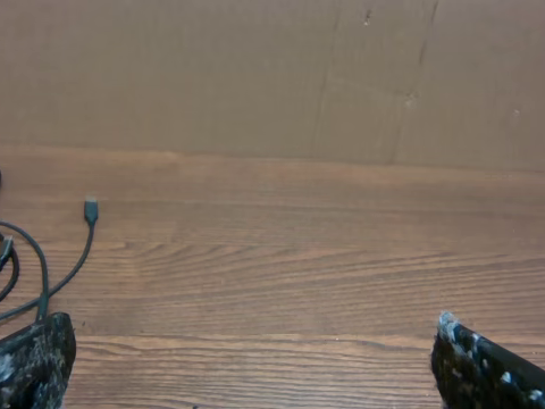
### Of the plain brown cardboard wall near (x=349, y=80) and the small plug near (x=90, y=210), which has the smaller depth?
small plug

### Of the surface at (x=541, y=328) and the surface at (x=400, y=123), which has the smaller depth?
surface at (x=541, y=328)

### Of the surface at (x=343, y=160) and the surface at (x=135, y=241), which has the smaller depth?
surface at (x=135, y=241)

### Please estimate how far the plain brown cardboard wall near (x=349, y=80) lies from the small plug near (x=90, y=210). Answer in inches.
16.2

